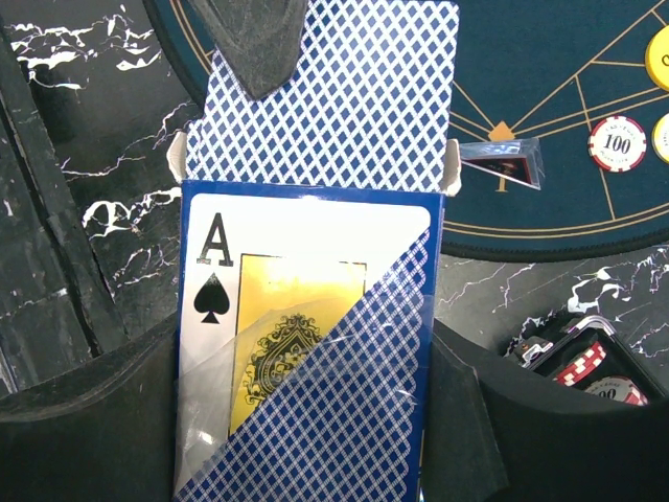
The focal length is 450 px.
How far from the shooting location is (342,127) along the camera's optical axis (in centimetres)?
11.3

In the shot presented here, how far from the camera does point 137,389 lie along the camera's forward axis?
87 mm

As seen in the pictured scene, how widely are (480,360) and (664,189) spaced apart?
0.326 metres

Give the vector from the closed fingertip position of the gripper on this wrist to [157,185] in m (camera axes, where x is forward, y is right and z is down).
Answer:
(0.184, -0.122, -0.070)

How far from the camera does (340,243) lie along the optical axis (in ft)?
0.361

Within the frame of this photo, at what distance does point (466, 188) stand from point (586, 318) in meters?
0.117

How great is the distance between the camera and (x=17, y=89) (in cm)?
33.4

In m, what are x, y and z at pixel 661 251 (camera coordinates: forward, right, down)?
(0.342, 0.237, 0.000)

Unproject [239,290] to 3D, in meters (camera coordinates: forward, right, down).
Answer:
(0.111, -0.024, 0.010)

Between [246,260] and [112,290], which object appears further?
[112,290]

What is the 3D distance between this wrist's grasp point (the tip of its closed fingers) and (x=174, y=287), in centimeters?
21.2

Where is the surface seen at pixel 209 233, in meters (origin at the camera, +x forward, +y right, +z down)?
(0.112, -0.032, -0.004)

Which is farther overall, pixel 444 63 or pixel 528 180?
pixel 528 180

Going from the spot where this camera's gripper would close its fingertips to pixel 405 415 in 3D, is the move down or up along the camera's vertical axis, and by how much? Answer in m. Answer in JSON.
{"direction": "down", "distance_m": 0.018}

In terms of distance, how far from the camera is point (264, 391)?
109mm

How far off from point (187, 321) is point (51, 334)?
28.5 cm

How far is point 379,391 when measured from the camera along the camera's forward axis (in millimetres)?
107

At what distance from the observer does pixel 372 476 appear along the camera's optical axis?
10.7 centimetres

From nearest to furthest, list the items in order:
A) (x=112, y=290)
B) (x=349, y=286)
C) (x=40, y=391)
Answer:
1. (x=40, y=391)
2. (x=349, y=286)
3. (x=112, y=290)

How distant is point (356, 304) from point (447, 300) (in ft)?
0.794

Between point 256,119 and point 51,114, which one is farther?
point 51,114

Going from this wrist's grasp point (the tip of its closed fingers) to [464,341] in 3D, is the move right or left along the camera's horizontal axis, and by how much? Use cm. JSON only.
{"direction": "right", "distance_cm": 4.2}

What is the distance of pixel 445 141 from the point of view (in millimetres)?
112

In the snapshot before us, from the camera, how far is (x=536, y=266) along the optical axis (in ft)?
1.113

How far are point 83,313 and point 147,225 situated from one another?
0.085 metres

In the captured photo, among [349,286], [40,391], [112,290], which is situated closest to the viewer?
[40,391]

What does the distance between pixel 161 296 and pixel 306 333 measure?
25.3 cm
